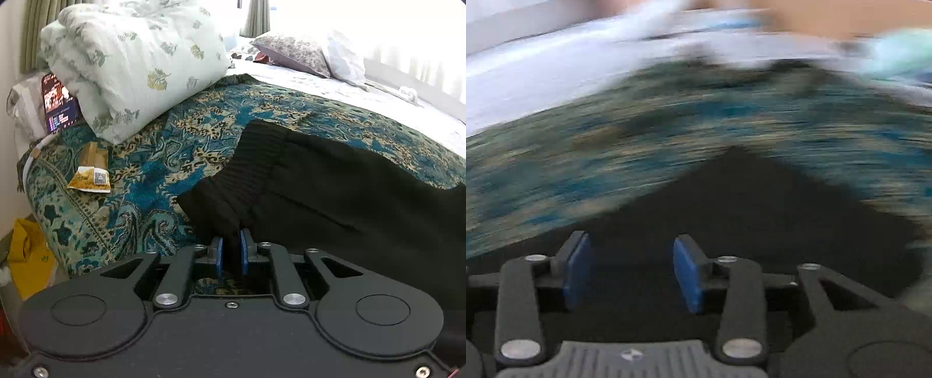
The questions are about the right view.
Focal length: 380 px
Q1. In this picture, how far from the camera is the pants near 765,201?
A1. 31.3 cm.

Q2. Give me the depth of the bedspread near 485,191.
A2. 38.8 cm.

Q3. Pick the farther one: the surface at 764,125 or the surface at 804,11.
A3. The surface at 804,11.

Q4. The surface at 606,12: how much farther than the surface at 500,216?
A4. 126.8 cm.

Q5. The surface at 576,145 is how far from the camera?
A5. 45.6 cm.

